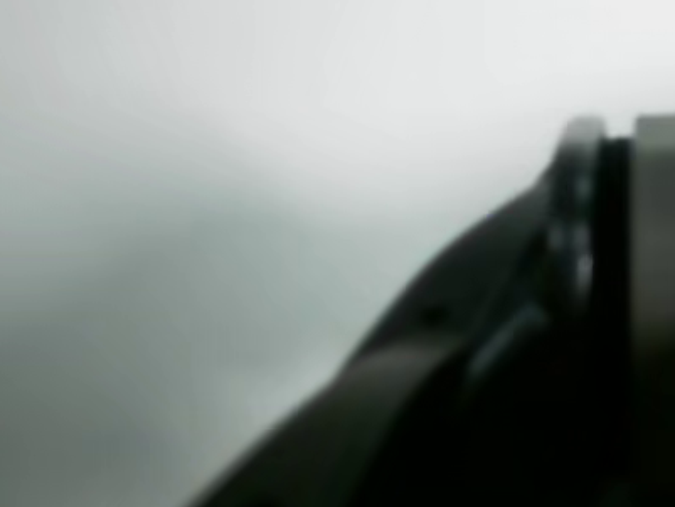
Which of pixel (532, 85) and pixel (10, 245) is the camera farther from?
Answer: pixel (10, 245)
quick q: pixel (404, 152) under 22 in from the cam? (yes/no)
Answer: yes
Is pixel (68, 351) less than 20 in out from the lens? (yes/no)
Answer: yes
distance pixel (10, 245) and pixel (532, 85)
Answer: about 6.0 in
Is pixel (189, 443) less than 20 in away from where the picture was taken? (yes/no)
Answer: yes
Please verify whether the lens is less than 5 in from pixel (362, 270). (yes/no)
Answer: no
